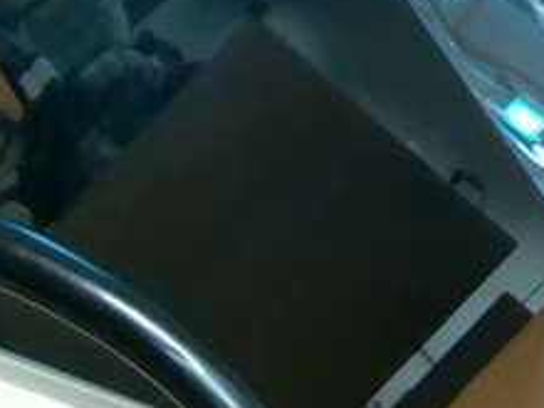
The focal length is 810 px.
(1) Between the point at (377, 300) and the point at (307, 211), which is at greater depth? Use a full sentence.
Solution: Measured from the camera, the farther of the point at (377, 300) and the point at (307, 211) is the point at (377, 300).
(2) Which has the larger depth value, the point at (226, 181) or the point at (419, 322)? Use a full sentence.
Solution: Of the point at (226, 181) and the point at (419, 322), the one sitting further away is the point at (419, 322).
(3) I'd like the distance from the camera to the point at (537, 374). Use a full sentence.
Solution: The z-distance from the camera to the point at (537, 374) is 0.911 m.
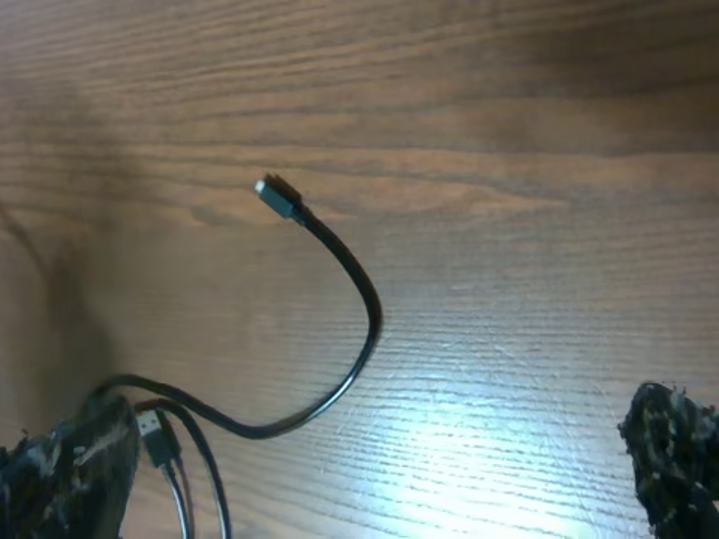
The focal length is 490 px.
(4) Between the point at (24, 202) and the point at (337, 442), which is at greater depth? Use a full sentence.
Solution: Measured from the camera, the farther of the point at (24, 202) and the point at (337, 442) is the point at (24, 202).
(5) Which has the larger depth value, the point at (286, 421) or the point at (484, 48)? Use a full sentence.
Solution: Of the point at (286, 421) and the point at (484, 48), the one sitting further away is the point at (286, 421).
(6) I'd like the distance from the camera to the point at (363, 229). Use a full sentence.
Solution: The z-distance from the camera to the point at (363, 229) is 0.251 m.
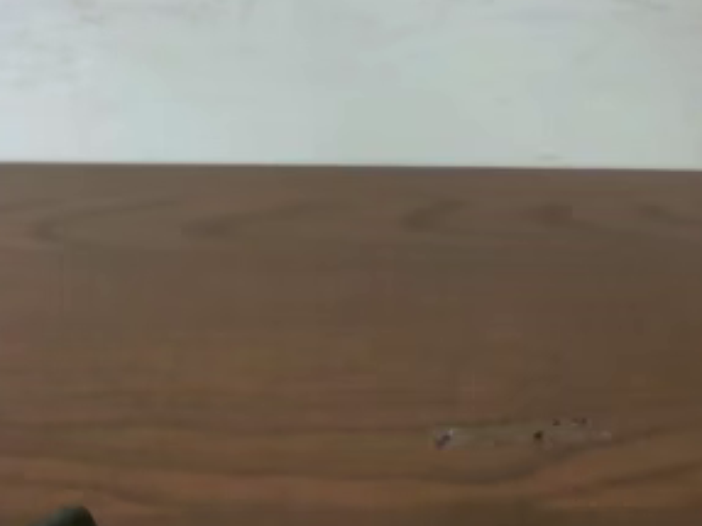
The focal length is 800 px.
(7) Between the point at (243, 211) and the point at (632, 492), which is at greater depth? Use a full sentence.
Solution: Measured from the camera, the farther of the point at (243, 211) and the point at (632, 492) is the point at (243, 211).
(8) Which has the larger depth value, the point at (243, 216) or the point at (532, 473)? Use a full sentence.
Solution: Of the point at (243, 216) and the point at (532, 473), the one sitting further away is the point at (243, 216).
(9) I'd like the distance from the camera to the point at (497, 28). Use a full sentence.
Solution: The z-distance from the camera to the point at (497, 28) is 0.561 m.
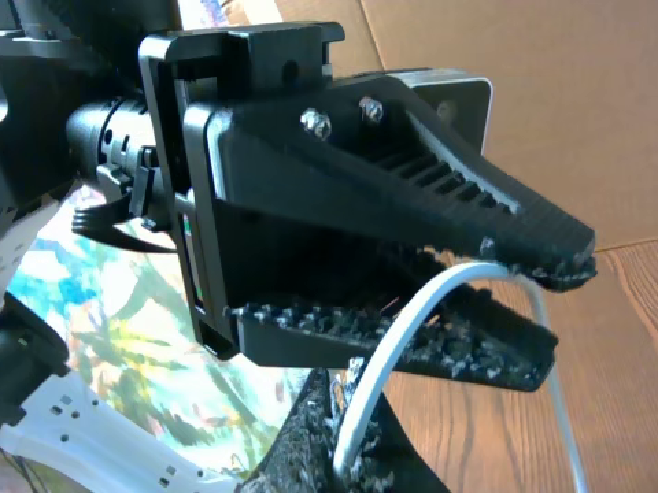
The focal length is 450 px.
(10) Between the point at (18, 178) and the point at (649, 73), which is at greater depth? Use a full sentence.
Solution: Measured from the camera, the farther of the point at (18, 178) and the point at (649, 73) is the point at (649, 73).
(11) Which has the larger depth value, the point at (29, 95) or the point at (398, 52)? Use a full sentence.
Solution: Of the point at (29, 95) and the point at (398, 52), the one sitting further away is the point at (398, 52).
(12) I'd like the distance from the camera to the point at (269, 59). Use a full sentence.
Solution: The z-distance from the camera to the point at (269, 59) is 0.109 m.
